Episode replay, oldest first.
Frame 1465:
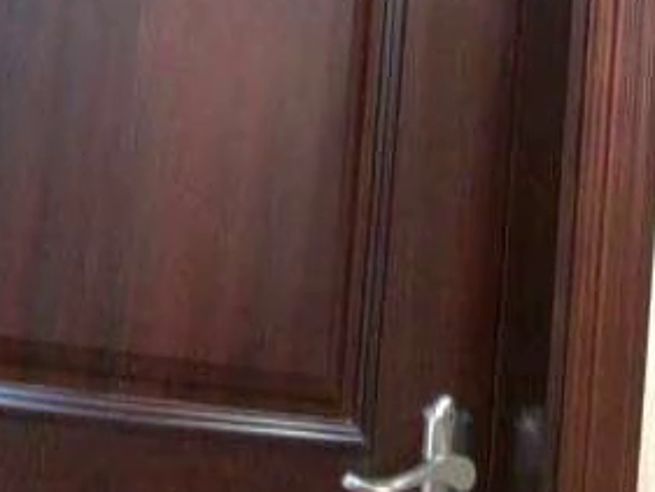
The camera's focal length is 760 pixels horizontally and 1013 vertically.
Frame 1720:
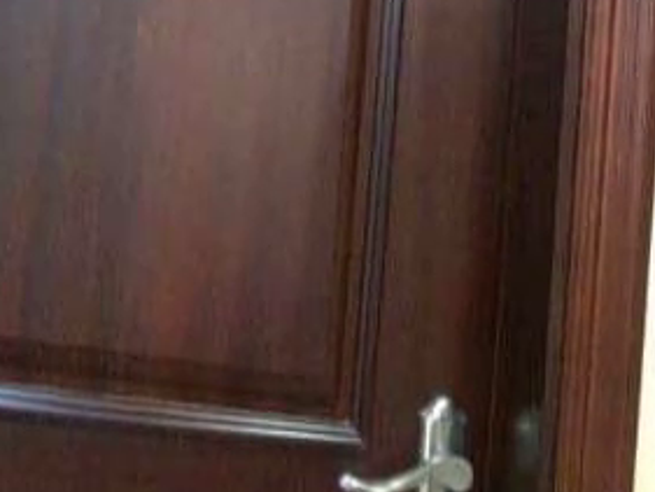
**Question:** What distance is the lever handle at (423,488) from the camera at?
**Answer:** ~64.7 cm

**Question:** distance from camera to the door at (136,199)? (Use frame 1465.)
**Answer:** ~63.7 cm

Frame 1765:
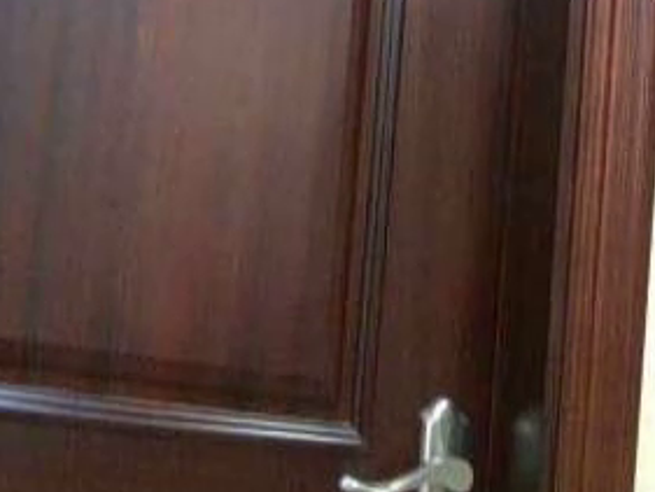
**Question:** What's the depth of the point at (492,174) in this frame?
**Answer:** ~69.3 cm

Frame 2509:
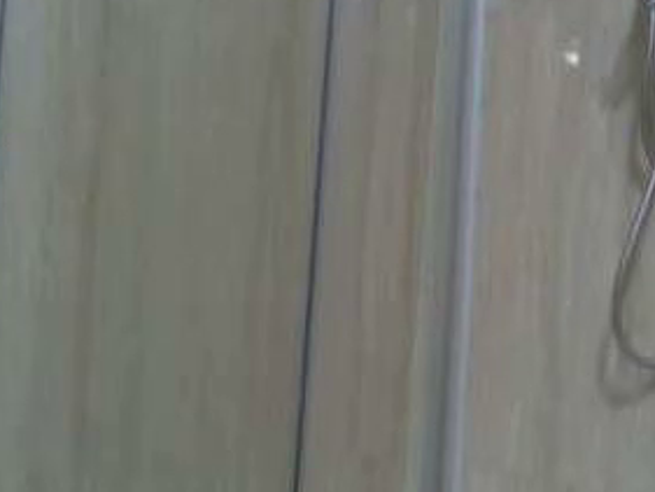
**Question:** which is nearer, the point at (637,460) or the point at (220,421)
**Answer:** the point at (220,421)

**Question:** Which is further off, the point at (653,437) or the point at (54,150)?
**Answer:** the point at (653,437)

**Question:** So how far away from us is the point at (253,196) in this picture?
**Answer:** ~94.8 cm

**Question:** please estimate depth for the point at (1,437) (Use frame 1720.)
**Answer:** ~60.3 cm

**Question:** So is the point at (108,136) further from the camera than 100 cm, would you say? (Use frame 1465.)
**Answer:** no

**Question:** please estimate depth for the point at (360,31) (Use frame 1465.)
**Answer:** ~68.0 cm

